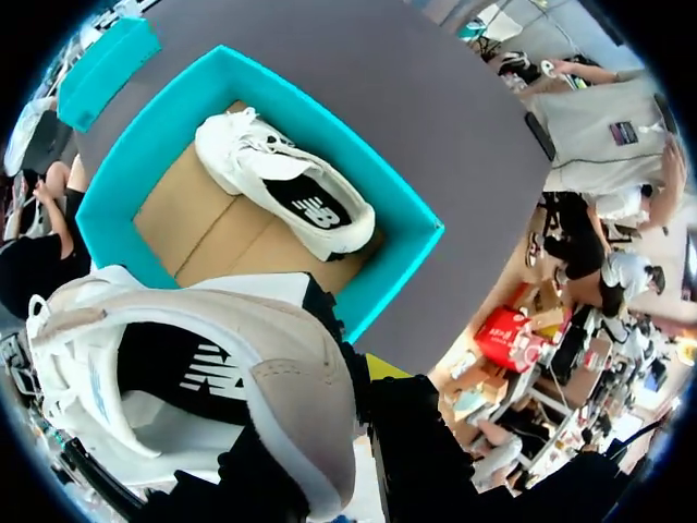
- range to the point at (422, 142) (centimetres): 35.5
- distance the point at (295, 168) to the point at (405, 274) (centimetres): 14.6
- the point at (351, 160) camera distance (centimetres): 23.4
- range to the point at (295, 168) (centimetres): 20.5
